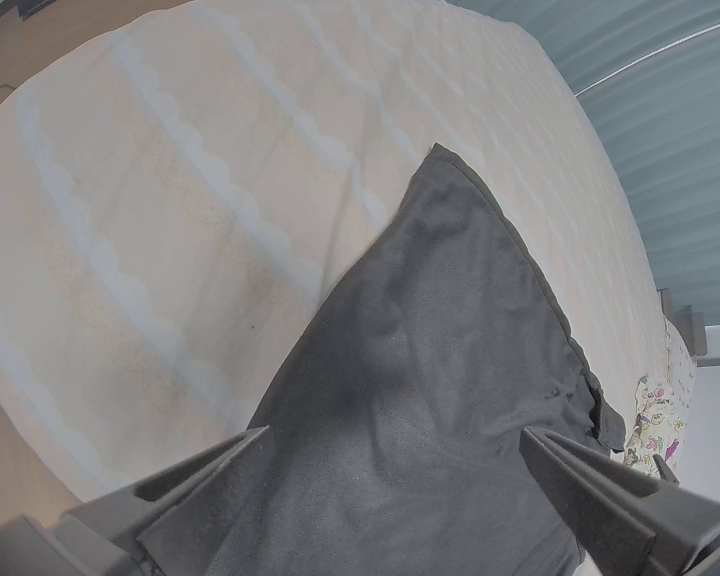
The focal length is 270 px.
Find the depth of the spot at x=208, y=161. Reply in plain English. Its depth is about 14 centimetres.
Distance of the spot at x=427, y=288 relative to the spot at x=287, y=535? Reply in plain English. Roughly 18 centimetres in a straight line.
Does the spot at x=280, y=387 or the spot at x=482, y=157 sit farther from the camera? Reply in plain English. The spot at x=482, y=157, by depth.
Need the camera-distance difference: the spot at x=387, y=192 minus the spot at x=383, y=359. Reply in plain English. Roughly 3 centimetres.
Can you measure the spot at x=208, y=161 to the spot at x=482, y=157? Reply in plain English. About 26 centimetres.
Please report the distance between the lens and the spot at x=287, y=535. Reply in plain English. I'd estimate 11 centimetres.
